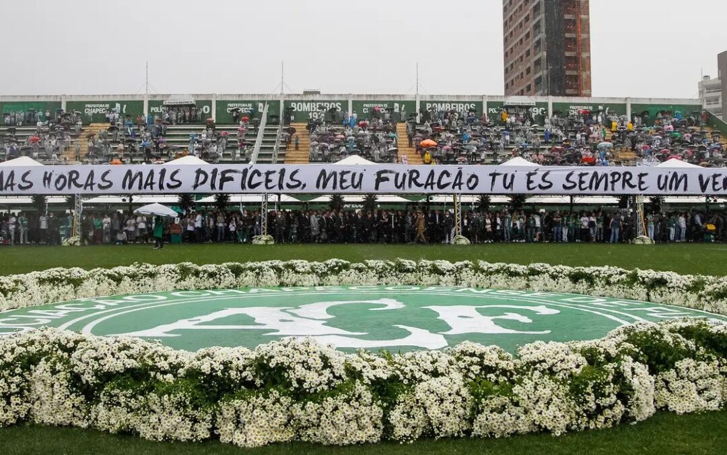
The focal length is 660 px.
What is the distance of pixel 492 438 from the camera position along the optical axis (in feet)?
15.1

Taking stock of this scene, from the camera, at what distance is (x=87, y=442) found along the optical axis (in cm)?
451

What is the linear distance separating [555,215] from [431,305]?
2127 centimetres

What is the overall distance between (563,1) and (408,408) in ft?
275

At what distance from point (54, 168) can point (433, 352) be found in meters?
24.8

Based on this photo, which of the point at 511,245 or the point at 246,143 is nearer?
the point at 511,245

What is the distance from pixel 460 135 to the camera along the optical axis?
4103 centimetres

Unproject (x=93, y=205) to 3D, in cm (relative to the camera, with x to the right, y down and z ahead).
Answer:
(-1364, -112, 3353)

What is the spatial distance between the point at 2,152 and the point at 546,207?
1239 inches

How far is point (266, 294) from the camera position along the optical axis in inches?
481

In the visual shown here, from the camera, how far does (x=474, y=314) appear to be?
31.8 feet

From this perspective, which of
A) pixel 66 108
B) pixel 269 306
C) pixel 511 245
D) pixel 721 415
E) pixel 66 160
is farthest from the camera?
pixel 66 108

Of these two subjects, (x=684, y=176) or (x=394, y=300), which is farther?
(x=684, y=176)

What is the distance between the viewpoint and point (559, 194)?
27000 mm

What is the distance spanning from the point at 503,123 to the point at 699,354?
40.8m

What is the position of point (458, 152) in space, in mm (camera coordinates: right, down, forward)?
(5420, -4290, 37719)

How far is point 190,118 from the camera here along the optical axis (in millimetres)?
44812

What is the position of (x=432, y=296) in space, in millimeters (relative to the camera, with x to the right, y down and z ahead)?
(1245, 1239, 11961)

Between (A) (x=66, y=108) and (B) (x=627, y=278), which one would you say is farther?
(A) (x=66, y=108)

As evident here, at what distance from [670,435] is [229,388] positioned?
311 centimetres

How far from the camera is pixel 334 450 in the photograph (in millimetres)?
4391

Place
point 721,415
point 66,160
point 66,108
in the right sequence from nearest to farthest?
1. point 721,415
2. point 66,160
3. point 66,108

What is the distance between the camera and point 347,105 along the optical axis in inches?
1854
